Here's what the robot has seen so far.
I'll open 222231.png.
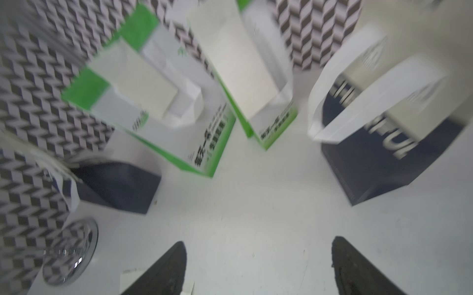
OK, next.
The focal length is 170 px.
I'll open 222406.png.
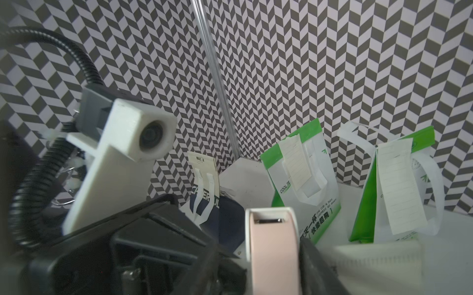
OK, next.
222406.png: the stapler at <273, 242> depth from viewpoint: 8.1 centimetres.
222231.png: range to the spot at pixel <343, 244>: 8.3 centimetres.
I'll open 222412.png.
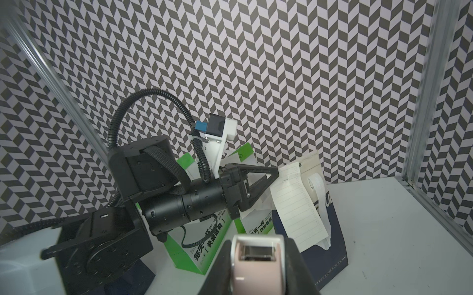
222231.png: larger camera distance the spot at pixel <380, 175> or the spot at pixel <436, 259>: The spot at pixel <436, 259>.
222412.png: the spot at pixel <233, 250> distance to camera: 8.0 centimetres.
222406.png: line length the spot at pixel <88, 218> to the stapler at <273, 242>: 11.0 centimetres.
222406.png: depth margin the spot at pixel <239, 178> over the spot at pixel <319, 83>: 23.5 centimetres.
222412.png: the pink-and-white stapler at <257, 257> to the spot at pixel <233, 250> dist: 1.2 centimetres.
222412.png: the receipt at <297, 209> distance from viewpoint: 28.1 centimetres.
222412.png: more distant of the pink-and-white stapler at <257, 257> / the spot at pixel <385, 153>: The spot at pixel <385, 153>.
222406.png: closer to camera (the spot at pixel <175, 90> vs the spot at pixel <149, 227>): The spot at pixel <149, 227>.
